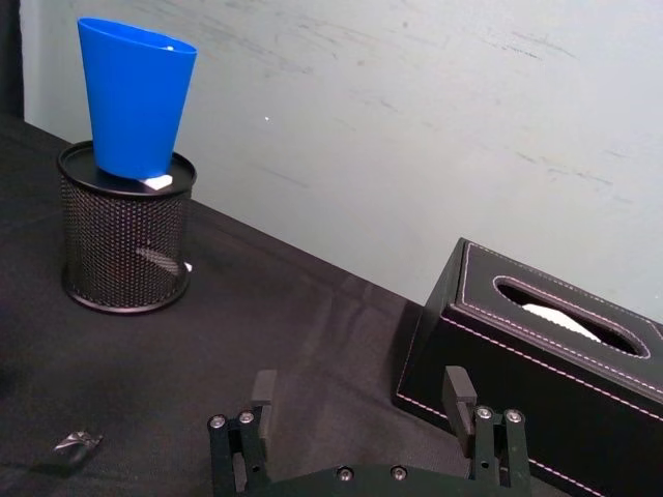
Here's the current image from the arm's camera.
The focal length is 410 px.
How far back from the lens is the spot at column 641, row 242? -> 615 millimetres
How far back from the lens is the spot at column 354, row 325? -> 367 millimetres
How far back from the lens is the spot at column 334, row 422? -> 271 millimetres
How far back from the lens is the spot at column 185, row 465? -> 217 millimetres
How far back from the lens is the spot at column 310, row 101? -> 687 millimetres
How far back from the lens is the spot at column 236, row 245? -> 413 millimetres
